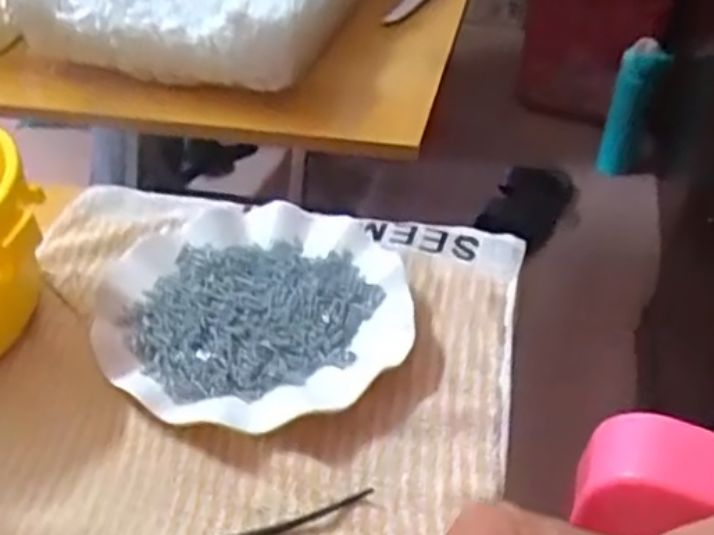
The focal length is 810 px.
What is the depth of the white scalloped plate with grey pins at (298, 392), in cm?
49.3
